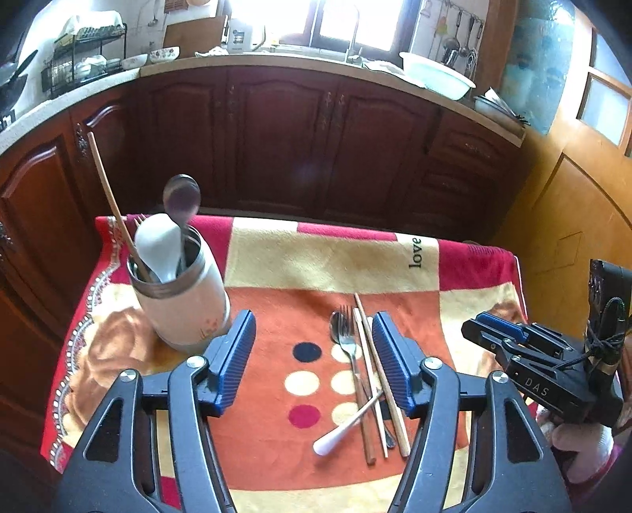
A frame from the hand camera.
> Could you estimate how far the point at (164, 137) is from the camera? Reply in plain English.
The depth is 81.2 centimeters.
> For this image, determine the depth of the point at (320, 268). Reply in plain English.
That's 35.2 centimeters.
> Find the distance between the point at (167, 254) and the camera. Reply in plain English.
Looks like 21.7 centimeters.
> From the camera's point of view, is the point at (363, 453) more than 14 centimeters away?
yep
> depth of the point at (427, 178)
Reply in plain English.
It's 96.7 centimeters away.
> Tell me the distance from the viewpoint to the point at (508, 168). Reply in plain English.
Looks like 85.2 centimeters.
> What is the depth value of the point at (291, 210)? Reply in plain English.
114.1 centimeters from the camera.
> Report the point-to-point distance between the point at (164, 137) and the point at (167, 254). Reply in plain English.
Looks like 93.1 centimeters.
